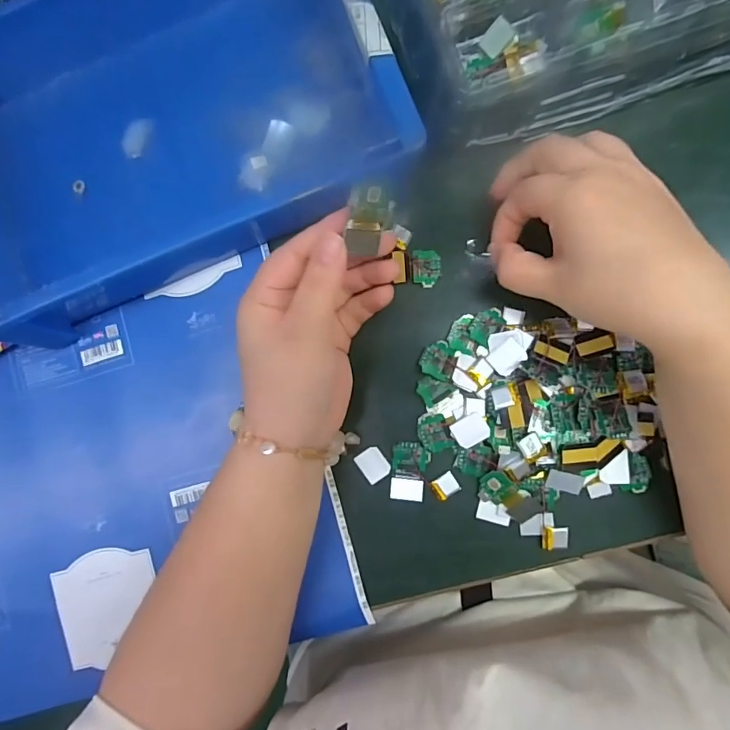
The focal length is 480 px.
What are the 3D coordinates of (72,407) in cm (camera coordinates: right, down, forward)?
(-21.4, 3.1, 34.8)

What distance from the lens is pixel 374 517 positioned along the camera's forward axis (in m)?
0.321

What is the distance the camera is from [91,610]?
337mm

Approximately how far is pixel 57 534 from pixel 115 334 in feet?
0.493

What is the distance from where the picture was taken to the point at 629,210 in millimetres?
225

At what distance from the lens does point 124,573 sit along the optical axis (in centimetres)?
33.7

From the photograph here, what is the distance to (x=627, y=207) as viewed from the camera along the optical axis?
0.226m

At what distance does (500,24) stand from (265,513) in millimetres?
316

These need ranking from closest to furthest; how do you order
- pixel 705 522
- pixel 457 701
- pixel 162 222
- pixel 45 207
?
pixel 457 701, pixel 705 522, pixel 162 222, pixel 45 207

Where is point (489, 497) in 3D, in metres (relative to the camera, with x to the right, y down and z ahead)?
(0.081, 0.086, 0.310)

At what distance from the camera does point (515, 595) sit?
0.351m

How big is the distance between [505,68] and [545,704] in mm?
334

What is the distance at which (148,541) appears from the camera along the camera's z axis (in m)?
0.335

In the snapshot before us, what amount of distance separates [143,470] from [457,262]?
10.39 inches

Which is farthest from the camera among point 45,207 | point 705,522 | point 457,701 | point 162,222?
point 45,207

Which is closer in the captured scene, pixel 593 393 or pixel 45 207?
pixel 593 393

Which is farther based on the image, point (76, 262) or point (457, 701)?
point (76, 262)

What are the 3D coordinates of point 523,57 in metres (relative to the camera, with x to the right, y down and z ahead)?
(0.093, -0.180, 0.279)

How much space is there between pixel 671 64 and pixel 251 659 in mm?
418

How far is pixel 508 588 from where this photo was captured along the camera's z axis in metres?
0.355

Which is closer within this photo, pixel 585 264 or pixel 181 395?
pixel 585 264

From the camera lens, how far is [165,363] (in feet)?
1.118

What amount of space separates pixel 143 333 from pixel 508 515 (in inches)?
11.11
